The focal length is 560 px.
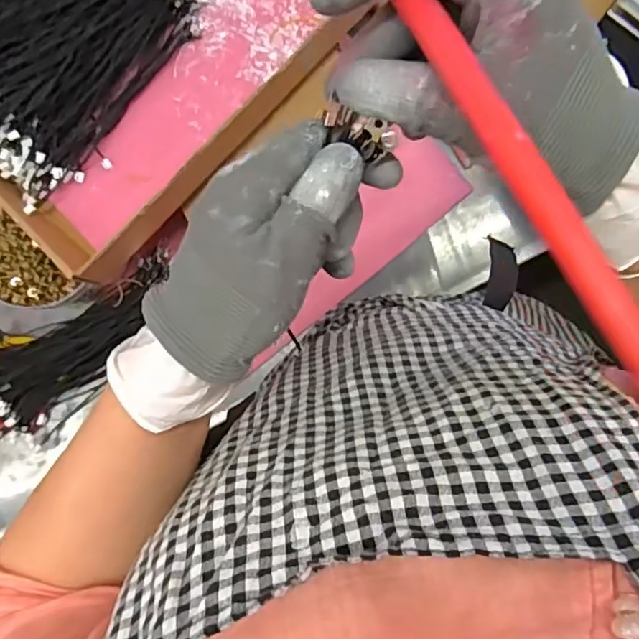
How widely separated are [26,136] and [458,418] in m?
0.484

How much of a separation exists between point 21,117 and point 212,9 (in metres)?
0.202

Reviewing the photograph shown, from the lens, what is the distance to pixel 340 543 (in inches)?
8.03

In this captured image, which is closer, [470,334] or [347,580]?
[347,580]

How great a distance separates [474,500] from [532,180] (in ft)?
0.382

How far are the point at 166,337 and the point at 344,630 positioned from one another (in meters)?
0.132

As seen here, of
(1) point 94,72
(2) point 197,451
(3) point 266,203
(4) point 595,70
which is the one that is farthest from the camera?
(1) point 94,72

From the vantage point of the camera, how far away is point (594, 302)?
0.171m

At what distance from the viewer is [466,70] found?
18.9 centimetres

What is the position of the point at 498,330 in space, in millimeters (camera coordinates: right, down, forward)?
(112, 7, 342)

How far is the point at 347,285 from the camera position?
0.598m

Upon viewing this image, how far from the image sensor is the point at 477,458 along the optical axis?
0.221m

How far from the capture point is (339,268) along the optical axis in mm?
291

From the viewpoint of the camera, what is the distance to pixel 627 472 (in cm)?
19.3

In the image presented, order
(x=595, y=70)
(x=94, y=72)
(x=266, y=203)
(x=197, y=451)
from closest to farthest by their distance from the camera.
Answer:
(x=595, y=70) → (x=266, y=203) → (x=197, y=451) → (x=94, y=72)

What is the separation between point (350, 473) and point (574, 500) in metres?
0.084

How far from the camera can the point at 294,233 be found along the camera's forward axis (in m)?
0.227

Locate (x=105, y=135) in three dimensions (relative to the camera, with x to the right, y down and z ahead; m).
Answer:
(-0.200, -0.175, 0.550)

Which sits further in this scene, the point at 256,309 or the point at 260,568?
the point at 256,309

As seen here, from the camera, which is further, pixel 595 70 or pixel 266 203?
pixel 266 203

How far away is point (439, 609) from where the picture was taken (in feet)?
0.617

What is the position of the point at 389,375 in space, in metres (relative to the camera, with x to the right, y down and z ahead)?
(0.040, 0.030, 0.309)

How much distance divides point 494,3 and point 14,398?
616 mm
